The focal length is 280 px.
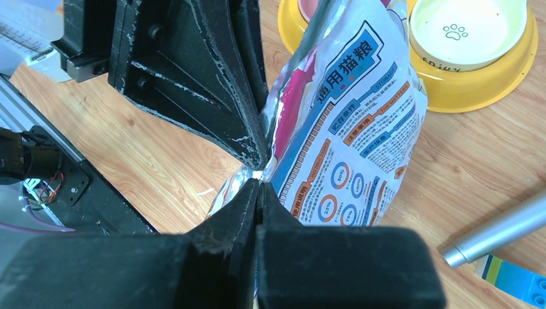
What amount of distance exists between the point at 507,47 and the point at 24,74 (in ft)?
2.921

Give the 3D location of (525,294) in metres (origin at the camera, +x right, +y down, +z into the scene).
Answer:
(0.263, 0.146, 0.283)

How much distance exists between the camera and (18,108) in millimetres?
607

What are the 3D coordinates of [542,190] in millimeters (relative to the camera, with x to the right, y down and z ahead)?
(350, 48, 353)

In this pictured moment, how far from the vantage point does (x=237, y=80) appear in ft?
0.399

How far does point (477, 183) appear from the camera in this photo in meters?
0.372

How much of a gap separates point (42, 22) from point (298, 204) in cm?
59.9

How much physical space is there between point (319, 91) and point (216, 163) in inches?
12.78

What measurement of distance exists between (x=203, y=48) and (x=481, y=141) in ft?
1.344

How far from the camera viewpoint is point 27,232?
53.0 cm

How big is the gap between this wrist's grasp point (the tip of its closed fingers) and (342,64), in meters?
0.095

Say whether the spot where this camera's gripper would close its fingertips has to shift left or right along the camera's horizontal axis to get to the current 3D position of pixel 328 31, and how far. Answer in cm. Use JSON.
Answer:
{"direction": "right", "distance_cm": 3.9}

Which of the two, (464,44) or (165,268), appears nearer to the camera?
(165,268)

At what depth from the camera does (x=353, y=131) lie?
22.3 centimetres

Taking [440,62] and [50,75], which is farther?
[50,75]

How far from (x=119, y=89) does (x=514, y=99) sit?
47.4 cm

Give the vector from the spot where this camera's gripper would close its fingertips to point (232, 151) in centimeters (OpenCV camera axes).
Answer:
(-1.4, -1.9, 0.1)

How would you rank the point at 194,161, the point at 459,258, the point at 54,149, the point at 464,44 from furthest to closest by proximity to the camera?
the point at 54,149 > the point at 194,161 > the point at 464,44 > the point at 459,258

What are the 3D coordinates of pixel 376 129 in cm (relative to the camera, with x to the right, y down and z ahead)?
(9.0, -2.0, 23.4)

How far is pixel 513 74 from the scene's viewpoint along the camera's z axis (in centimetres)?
36.0

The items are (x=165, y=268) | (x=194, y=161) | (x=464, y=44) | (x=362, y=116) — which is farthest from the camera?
(x=194, y=161)

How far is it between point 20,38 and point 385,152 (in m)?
0.623

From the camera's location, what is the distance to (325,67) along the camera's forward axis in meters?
0.168

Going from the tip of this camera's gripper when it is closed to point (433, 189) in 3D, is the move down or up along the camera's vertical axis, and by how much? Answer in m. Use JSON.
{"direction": "down", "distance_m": 0.033}

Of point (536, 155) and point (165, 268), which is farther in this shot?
point (536, 155)

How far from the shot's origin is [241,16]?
0.395ft

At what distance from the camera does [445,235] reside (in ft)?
1.224
